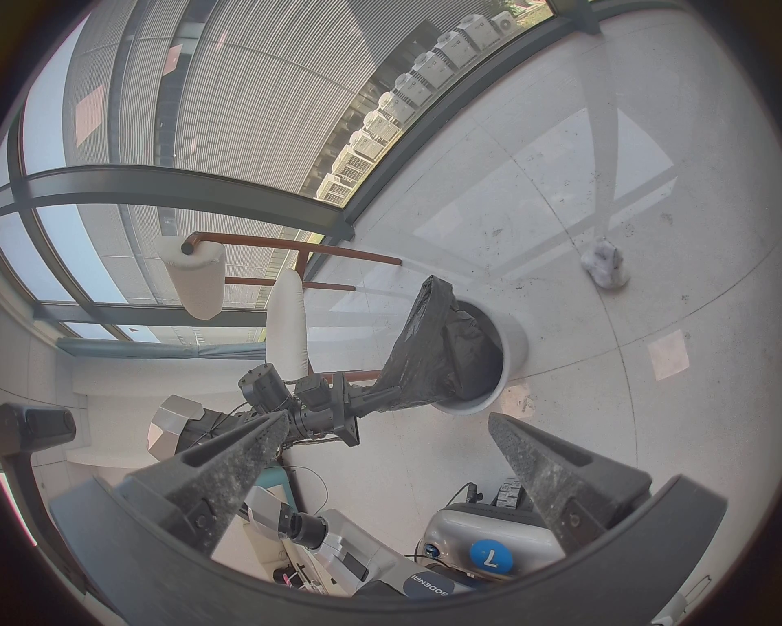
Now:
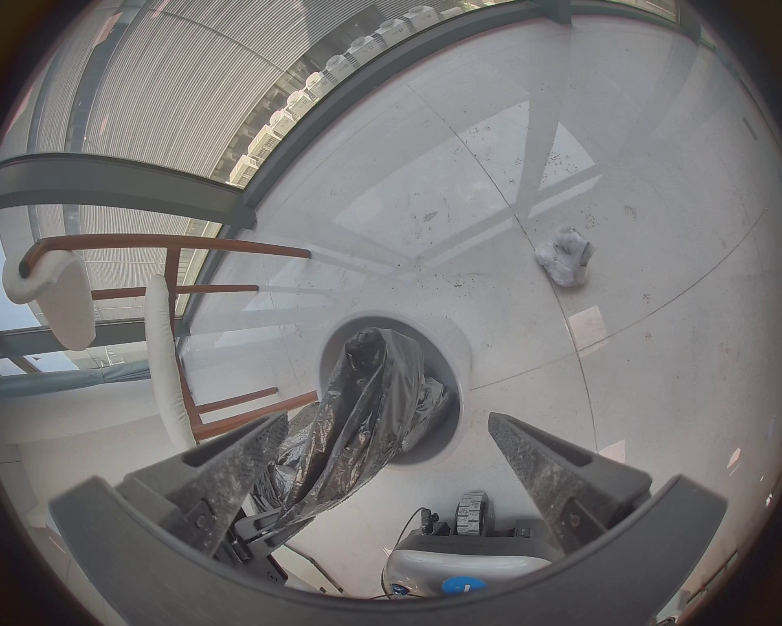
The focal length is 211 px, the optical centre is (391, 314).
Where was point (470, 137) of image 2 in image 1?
[527, 165]
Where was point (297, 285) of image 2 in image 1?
[389, 287]
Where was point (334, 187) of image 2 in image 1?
[421, 209]
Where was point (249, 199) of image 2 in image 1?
[348, 216]
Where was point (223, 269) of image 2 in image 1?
[324, 270]
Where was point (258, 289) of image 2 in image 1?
[355, 289]
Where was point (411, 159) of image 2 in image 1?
[481, 186]
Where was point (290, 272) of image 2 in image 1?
[382, 276]
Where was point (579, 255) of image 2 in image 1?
[611, 260]
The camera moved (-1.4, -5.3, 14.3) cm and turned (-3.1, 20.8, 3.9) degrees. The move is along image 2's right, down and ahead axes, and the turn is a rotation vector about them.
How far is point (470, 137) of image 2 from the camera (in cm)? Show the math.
In image 1: (527, 165)
Lens distortion: too large to triangulate
Depth: about 38.9 cm
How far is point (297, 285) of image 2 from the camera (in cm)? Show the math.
In image 1: (389, 287)
Lens distortion: small
With the camera's turn undone = (389, 287) rotated by (3.1, -20.8, -3.9) degrees = (306, 276)
Disparity in x = 306 - 297 = 9 px, too small to triangulate
Depth: about 65.8 cm
